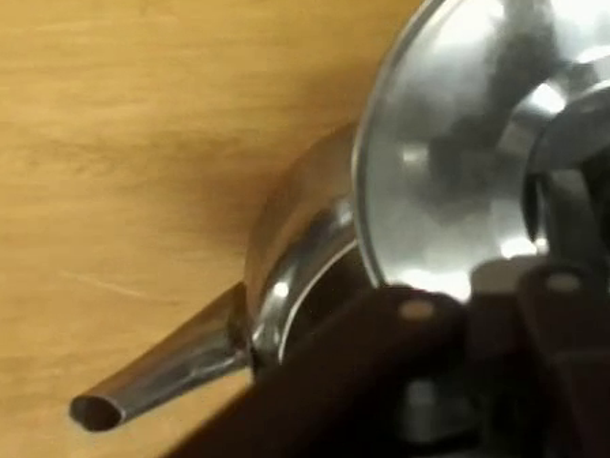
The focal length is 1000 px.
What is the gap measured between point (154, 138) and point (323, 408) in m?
0.233

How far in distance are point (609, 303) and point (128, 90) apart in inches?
8.88

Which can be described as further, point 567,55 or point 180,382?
point 180,382

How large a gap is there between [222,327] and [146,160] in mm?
63

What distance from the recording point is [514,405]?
118 mm

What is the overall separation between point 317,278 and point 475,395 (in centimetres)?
14.3

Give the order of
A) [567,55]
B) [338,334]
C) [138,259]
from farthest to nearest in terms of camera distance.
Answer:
[138,259], [567,55], [338,334]

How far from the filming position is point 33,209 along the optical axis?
0.336 metres

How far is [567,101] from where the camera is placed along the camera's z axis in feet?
0.555

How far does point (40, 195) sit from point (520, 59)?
0.203 m

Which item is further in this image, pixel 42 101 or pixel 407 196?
pixel 42 101

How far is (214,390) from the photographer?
0.368 meters

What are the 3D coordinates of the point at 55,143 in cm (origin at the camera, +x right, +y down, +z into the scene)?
(-7.5, -2.7, 32.7)

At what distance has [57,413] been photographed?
369 millimetres

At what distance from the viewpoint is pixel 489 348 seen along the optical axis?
0.395ft

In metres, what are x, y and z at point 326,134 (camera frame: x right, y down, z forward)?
(0.007, -0.031, 0.328)

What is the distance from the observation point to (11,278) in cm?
34.6

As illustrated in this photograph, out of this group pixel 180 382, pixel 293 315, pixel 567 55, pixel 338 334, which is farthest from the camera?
pixel 180 382

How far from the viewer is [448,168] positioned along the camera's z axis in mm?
177

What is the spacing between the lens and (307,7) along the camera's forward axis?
0.310 m

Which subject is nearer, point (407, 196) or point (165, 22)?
point (407, 196)

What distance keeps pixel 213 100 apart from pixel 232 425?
0.228m

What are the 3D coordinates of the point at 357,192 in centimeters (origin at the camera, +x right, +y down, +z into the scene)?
(1.0, -0.7, 18.2)
